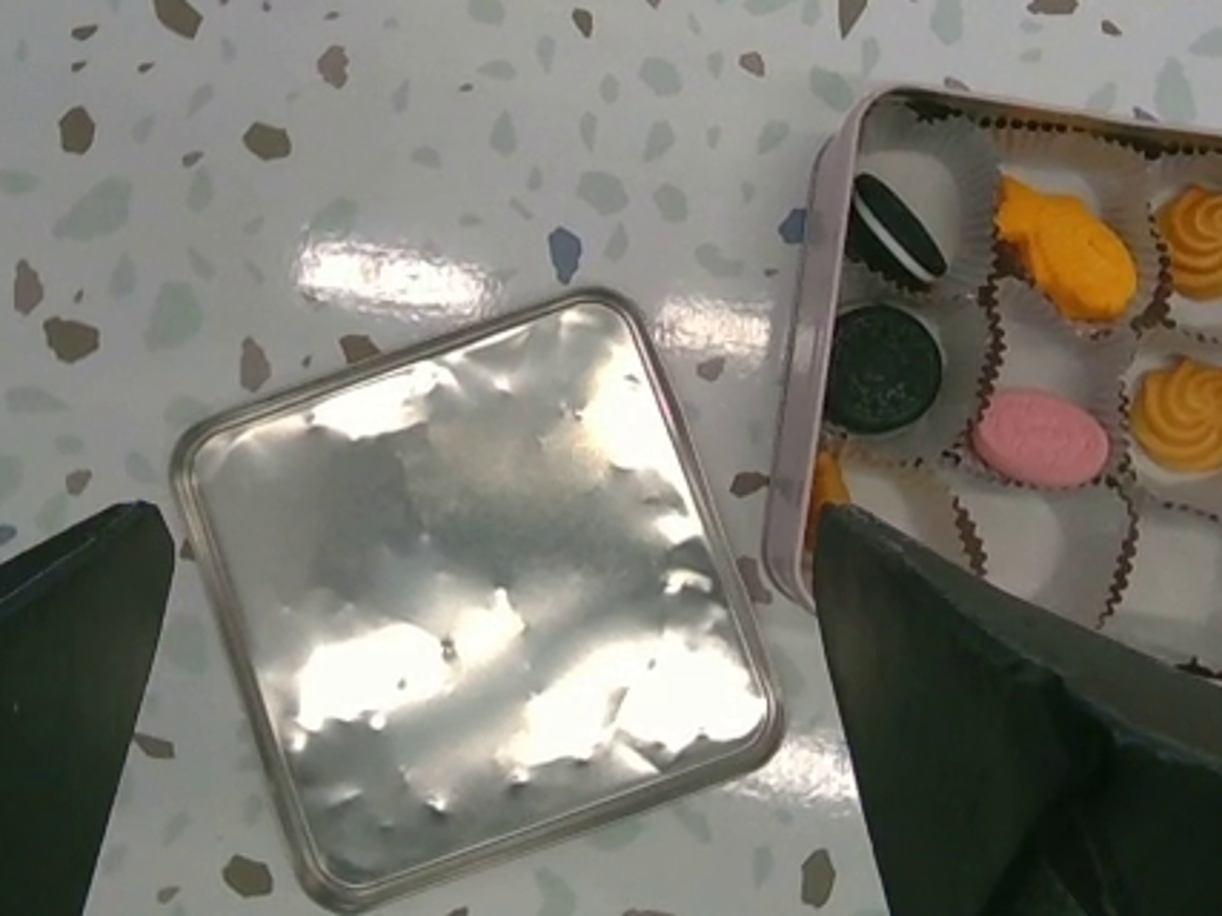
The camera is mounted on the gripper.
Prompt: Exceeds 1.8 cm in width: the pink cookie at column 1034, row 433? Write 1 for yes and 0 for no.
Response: 1

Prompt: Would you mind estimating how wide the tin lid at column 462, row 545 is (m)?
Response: 0.185 m

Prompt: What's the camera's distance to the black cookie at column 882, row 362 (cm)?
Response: 39.9 cm

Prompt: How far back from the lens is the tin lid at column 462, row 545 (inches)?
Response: 16.3 in

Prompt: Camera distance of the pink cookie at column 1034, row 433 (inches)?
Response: 15.0 in

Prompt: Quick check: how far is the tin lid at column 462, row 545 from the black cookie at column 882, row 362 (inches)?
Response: 6.6 in

